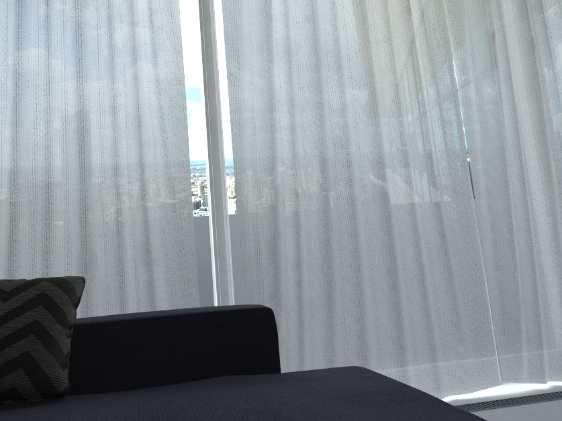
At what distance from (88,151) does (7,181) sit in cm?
34

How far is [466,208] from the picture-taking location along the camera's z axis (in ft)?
9.09

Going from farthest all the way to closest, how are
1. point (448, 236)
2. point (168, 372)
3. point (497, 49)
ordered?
1. point (497, 49)
2. point (448, 236)
3. point (168, 372)

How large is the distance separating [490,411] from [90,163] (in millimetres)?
1887

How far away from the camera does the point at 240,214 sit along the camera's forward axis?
8.30ft

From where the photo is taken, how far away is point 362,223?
2688 mm

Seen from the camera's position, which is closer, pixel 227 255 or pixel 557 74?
pixel 227 255

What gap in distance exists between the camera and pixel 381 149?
267 cm

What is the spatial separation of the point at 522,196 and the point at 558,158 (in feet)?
0.98

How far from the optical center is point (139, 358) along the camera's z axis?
5.94 ft

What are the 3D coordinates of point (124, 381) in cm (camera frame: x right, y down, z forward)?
(-46, 50, 180)

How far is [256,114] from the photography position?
2.63 meters

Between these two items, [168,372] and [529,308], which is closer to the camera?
[168,372]

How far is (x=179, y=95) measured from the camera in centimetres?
258

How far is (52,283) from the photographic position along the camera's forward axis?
174 centimetres

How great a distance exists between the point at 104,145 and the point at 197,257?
0.63m

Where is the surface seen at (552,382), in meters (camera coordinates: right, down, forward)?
(1.24, 0.78, 2.85)

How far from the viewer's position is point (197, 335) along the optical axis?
1857mm

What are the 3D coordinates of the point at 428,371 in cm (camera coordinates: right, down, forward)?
(63, 69, 264)

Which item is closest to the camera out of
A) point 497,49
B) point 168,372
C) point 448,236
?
point 168,372

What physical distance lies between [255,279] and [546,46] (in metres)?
1.88

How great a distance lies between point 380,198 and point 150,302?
108 cm

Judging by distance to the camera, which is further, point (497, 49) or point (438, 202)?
point (497, 49)
